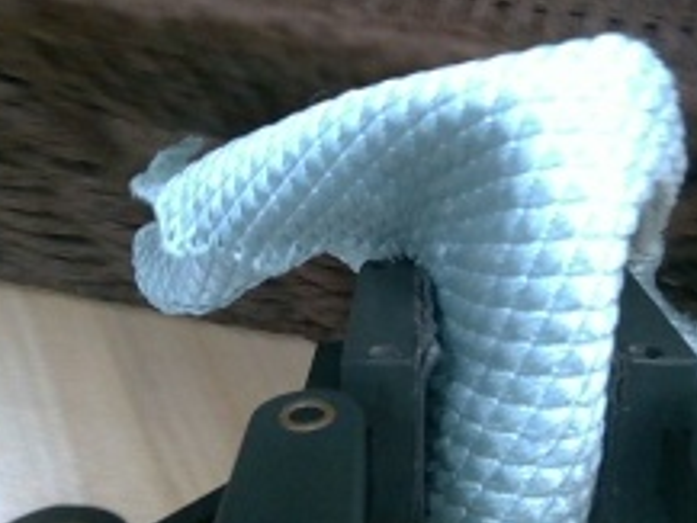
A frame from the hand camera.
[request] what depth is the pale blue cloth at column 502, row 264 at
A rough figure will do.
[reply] 71 millimeters
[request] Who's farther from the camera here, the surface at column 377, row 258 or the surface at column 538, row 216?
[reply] the surface at column 377, row 258
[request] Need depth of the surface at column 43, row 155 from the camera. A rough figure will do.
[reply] 134 millimeters
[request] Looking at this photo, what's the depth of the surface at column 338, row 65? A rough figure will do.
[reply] 74 millimeters
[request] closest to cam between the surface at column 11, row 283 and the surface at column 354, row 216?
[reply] the surface at column 354, row 216
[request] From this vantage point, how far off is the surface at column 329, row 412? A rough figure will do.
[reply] 70 millimeters
